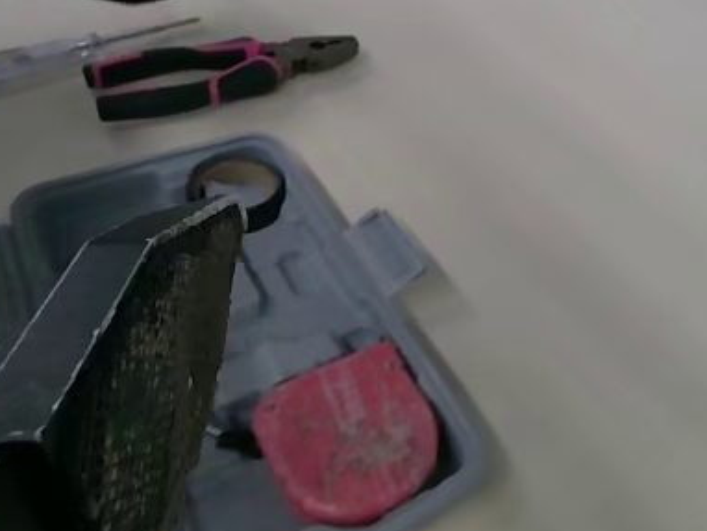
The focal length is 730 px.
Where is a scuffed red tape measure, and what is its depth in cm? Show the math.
Pixel: (345, 432)
Endpoints: (276, 479), (426, 403)
Size in the image = √((426 − 276)² + (479 − 403)²) = 168 px
Actual size ≈ 5.7 cm
Depth = focal length × actual size / size in the image = 730 × 5.7 / 168 = 24.8 cm
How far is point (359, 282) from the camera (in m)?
0.303
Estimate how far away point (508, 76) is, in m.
0.458
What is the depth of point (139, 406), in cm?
6.7
